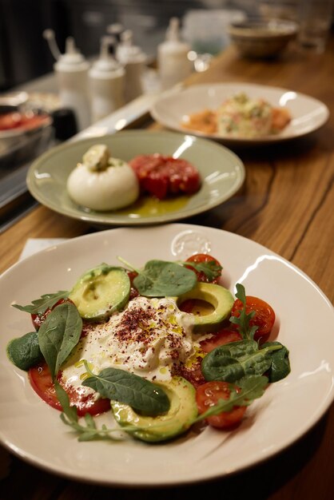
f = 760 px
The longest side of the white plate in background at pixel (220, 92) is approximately 247 mm.
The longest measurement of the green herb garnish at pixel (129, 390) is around 66 mm.
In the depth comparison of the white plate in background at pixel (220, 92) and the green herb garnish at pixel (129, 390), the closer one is the green herb garnish.
